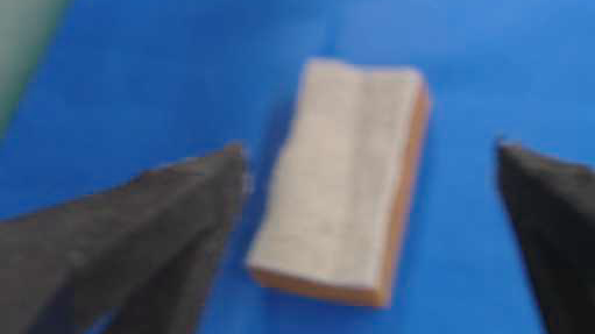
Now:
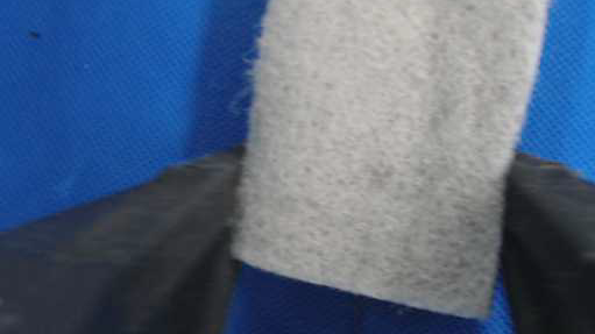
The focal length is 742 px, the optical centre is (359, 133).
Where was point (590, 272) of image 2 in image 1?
on the gripper
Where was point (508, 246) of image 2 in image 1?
on the gripper
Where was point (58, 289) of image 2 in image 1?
on the gripper
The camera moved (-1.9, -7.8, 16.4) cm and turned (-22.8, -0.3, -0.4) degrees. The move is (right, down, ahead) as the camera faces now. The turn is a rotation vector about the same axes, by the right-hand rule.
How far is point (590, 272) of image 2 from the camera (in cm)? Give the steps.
Same point in image 1: it moves with the camera, so can't triangulate
Depth ≈ 10.2 cm
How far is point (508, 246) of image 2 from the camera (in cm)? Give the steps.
Same point in image 1: it moves with the camera, so can't triangulate
Depth ≈ 14.7 cm
